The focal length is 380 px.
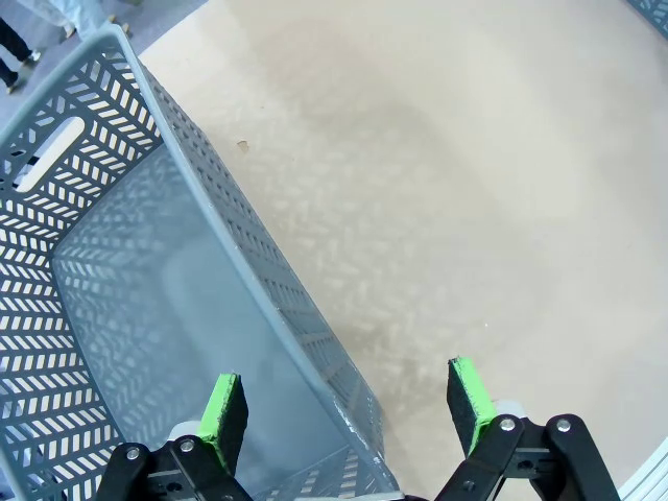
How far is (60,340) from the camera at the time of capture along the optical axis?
0.26m

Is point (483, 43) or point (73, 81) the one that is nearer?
point (73, 81)

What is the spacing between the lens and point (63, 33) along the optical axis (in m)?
1.63

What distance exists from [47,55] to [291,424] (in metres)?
2.62

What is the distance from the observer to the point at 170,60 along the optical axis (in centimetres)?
31.5

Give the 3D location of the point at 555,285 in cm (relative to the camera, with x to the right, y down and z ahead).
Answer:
(15.3, 2.2, 22.7)

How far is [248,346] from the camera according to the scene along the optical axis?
0.25 m

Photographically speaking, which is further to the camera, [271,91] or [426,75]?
[271,91]

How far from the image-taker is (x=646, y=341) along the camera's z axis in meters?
0.21

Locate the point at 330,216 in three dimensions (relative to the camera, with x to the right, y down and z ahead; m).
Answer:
(-0.002, -0.025, 0.261)

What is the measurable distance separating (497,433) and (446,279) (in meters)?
0.16

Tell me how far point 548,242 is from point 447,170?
0.09m

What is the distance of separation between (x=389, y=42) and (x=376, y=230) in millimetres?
161

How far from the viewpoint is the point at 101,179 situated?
276mm

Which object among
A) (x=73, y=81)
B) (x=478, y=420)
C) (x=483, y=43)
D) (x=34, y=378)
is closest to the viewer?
(x=478, y=420)

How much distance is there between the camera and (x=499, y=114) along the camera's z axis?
251 mm

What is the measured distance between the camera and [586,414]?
207 mm

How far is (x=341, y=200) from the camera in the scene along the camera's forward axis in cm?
26.1

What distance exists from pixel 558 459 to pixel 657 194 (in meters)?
0.27

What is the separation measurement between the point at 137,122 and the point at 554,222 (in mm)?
318

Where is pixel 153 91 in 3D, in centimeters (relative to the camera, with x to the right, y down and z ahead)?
(-8.8, -7.9, 15.9)

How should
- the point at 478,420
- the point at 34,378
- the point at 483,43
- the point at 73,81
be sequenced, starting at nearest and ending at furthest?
the point at 478,420 → the point at 73,81 → the point at 34,378 → the point at 483,43

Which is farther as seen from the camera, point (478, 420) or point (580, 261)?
point (580, 261)
